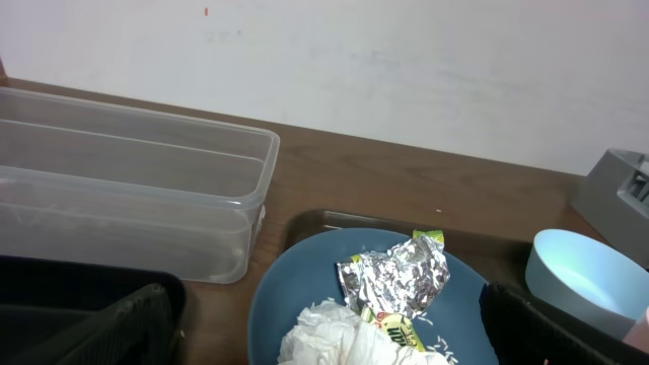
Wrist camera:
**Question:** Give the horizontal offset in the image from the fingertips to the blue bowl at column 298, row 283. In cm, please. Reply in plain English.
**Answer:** My estimate is 2 centimeters left.

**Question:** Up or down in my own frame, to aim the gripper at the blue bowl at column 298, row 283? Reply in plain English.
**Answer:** Move the gripper down.

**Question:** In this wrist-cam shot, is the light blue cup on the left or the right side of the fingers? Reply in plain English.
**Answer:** That's right.

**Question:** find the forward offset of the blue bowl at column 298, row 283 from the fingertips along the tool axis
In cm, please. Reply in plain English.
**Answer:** Roughly 14 centimeters.

